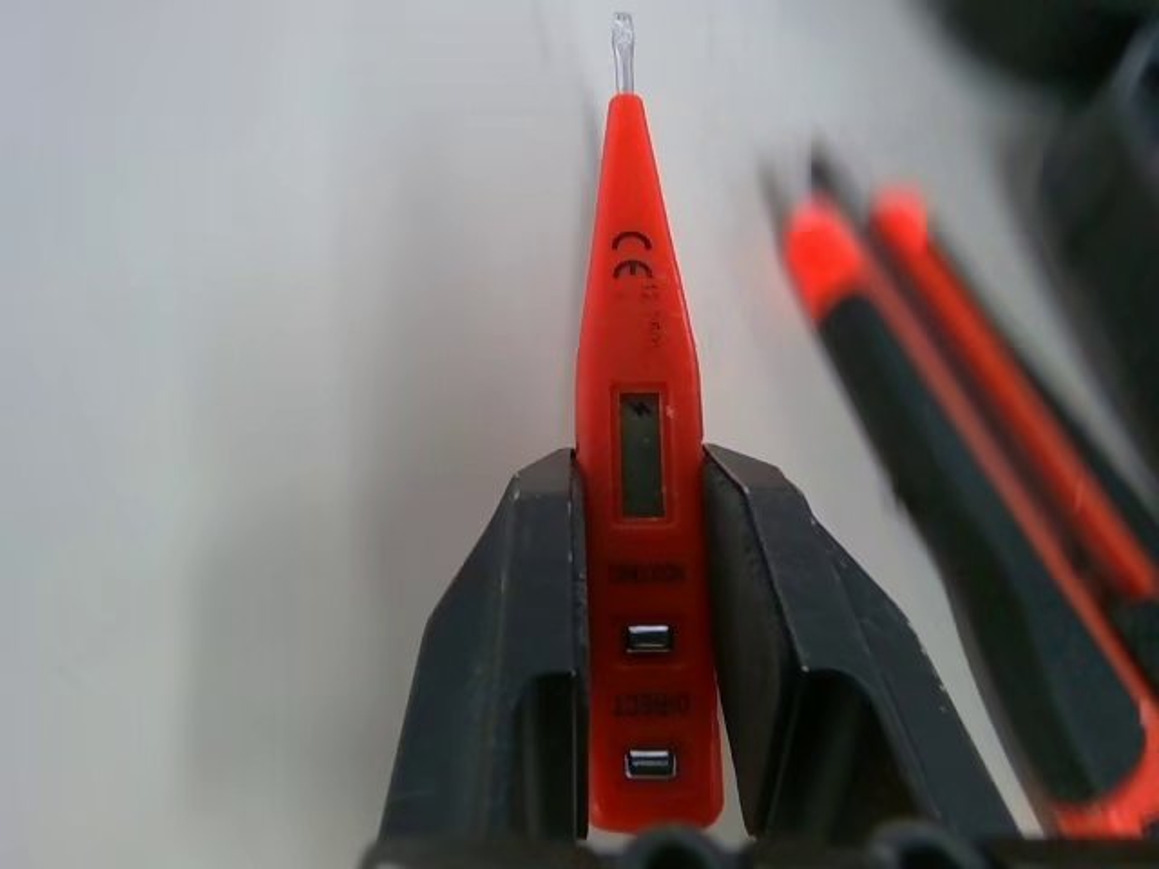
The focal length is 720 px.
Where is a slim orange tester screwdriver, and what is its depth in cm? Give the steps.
Pixel: (625, 361)
Edges: (575, 425), (702, 421)
Span in the image = √((702 − 575)² + (425 − 421)²) = 127 px
Real span ≈ 1.6 cm
Depth = focal length × real span / span in the image = 720 × 1.6 / 127 = 9.1 cm
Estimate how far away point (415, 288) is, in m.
0.13
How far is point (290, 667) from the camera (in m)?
0.10
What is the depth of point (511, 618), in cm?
6.3
